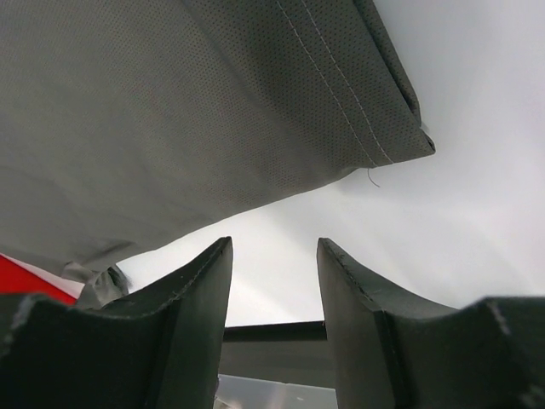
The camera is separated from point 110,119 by 20 centimetres.
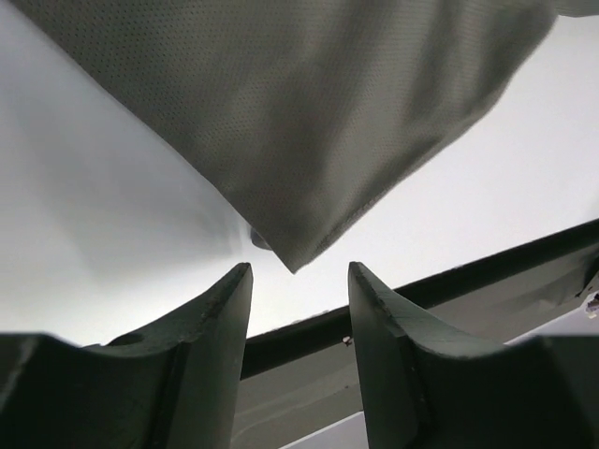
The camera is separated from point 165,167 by 12 centimetres.
